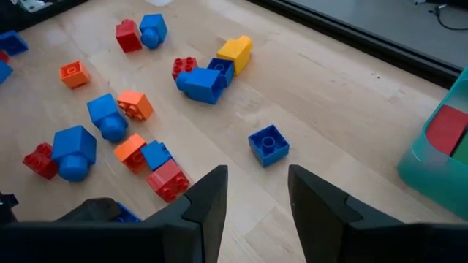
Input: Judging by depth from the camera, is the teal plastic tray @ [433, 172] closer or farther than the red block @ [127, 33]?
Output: closer
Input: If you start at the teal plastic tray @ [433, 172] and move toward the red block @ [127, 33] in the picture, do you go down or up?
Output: up
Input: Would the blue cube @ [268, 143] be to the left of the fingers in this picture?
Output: no
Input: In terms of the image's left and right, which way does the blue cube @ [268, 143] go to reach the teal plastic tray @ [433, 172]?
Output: right
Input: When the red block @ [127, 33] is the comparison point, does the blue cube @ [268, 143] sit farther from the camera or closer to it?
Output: closer
